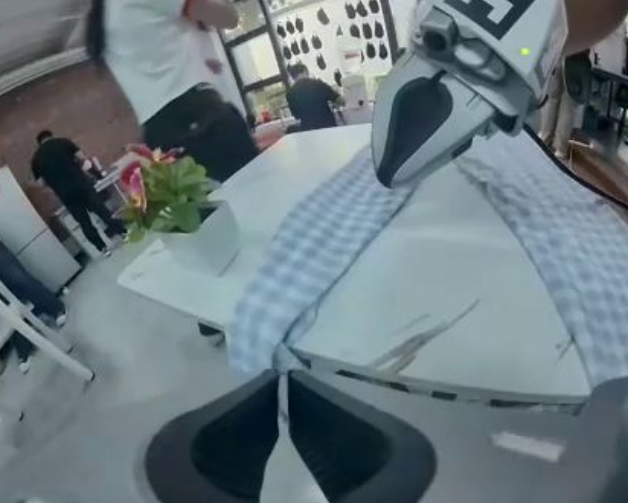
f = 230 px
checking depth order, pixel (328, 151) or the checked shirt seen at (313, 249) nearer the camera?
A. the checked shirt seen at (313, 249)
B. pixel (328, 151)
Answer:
A.
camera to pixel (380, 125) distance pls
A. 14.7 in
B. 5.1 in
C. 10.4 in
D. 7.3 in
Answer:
D.
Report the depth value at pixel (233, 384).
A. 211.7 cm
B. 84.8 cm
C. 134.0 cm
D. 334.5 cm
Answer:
B.
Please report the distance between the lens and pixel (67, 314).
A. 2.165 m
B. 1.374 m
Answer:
B.
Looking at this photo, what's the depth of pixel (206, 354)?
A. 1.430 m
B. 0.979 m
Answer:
B.
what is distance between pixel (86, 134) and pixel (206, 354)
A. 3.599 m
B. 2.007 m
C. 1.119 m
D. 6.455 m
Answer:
A.
